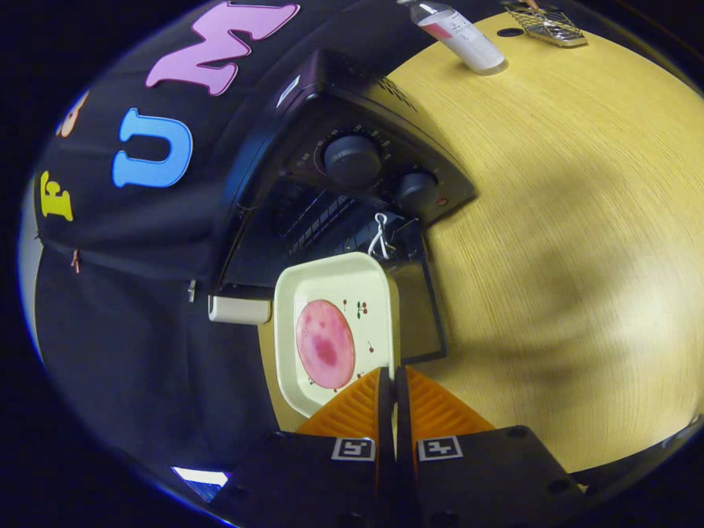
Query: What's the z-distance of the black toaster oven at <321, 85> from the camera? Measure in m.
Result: 0.111 m
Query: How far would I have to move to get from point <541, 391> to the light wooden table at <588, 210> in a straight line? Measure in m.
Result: 0.182 m
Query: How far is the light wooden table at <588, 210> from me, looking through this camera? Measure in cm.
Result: 13.7 cm
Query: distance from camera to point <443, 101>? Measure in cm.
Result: 27.5 cm
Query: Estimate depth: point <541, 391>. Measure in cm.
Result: 14.7 cm
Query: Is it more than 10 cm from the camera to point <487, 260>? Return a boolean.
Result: true
